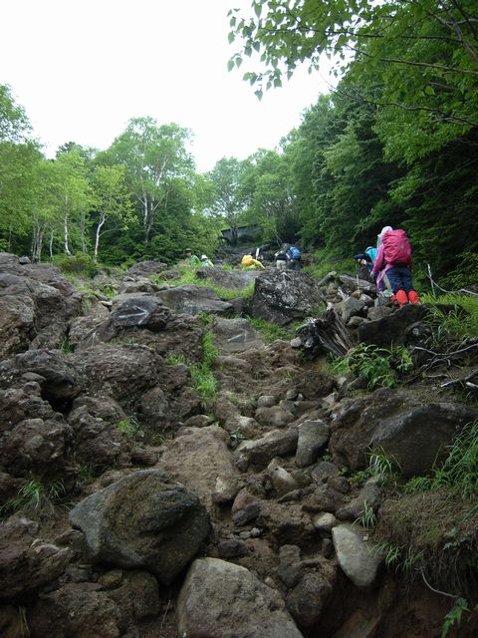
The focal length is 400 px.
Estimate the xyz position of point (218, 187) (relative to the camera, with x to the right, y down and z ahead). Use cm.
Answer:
(-248, -1594, 4862)

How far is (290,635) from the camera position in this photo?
2.62 metres

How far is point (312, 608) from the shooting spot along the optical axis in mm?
2807

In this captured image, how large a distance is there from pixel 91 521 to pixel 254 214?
123 ft

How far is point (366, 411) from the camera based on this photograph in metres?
4.13

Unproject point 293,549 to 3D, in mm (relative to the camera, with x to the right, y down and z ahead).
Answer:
(450, 1913, 3316)

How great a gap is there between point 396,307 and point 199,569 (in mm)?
5572

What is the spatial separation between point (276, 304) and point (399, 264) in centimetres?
388

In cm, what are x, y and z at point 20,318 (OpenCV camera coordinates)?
(-370, -1, 676)

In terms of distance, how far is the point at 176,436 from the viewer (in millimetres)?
5344

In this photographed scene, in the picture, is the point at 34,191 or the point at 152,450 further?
the point at 34,191

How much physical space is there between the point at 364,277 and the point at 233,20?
11159mm

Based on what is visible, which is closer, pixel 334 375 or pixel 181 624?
pixel 181 624

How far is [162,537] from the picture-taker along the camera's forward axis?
307 cm

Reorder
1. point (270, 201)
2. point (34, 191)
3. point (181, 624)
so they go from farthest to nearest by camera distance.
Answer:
point (270, 201) > point (34, 191) > point (181, 624)

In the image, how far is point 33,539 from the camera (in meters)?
2.91

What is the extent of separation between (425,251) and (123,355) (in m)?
7.31

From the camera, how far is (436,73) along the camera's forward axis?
3.91 meters

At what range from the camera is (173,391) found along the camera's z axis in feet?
20.4

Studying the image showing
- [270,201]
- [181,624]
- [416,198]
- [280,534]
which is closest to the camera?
[181,624]

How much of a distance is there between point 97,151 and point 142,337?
39772mm

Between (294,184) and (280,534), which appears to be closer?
(280,534)

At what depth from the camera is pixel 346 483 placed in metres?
3.78
